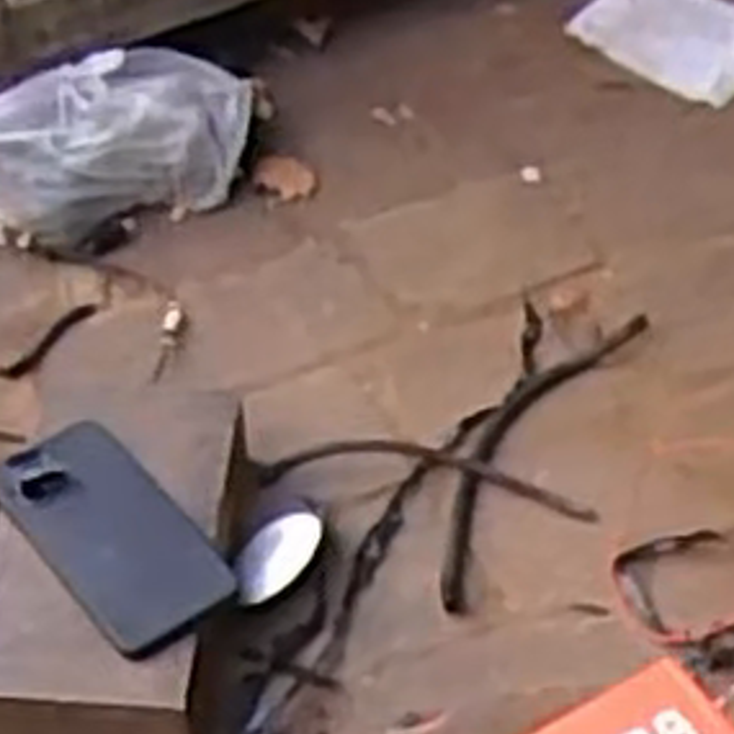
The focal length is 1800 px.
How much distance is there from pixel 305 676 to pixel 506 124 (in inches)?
18.91

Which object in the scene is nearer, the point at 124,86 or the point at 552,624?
the point at 552,624

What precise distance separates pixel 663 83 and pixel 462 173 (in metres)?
0.19

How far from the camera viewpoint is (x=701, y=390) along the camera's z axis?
1.10 m

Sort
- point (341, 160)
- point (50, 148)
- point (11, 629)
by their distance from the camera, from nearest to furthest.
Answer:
point (11, 629), point (50, 148), point (341, 160)

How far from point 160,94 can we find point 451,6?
11.17 inches

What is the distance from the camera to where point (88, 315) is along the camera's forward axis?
1139mm

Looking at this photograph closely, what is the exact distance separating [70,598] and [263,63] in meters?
0.50

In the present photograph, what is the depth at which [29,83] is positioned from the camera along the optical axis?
112.7 centimetres

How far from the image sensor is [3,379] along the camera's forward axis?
3.549 feet

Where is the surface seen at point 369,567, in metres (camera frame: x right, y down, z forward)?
(0.001, 0.112, 1.007)

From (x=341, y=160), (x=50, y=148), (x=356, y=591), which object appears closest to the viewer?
(x=356, y=591)

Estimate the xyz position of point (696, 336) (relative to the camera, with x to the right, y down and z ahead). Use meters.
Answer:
(0.205, -0.020, 1.136)

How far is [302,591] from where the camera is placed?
3.236ft

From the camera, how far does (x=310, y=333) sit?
1.13 meters

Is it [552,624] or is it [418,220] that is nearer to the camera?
[552,624]

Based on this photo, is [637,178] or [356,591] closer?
[356,591]

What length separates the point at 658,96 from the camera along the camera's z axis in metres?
1.31

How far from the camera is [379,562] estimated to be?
1010 millimetres

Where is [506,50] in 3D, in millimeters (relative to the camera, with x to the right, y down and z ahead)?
(103, -234, 1330)

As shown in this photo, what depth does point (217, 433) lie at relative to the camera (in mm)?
1009

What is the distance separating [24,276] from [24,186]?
0.06 m

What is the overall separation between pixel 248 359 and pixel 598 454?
220 millimetres
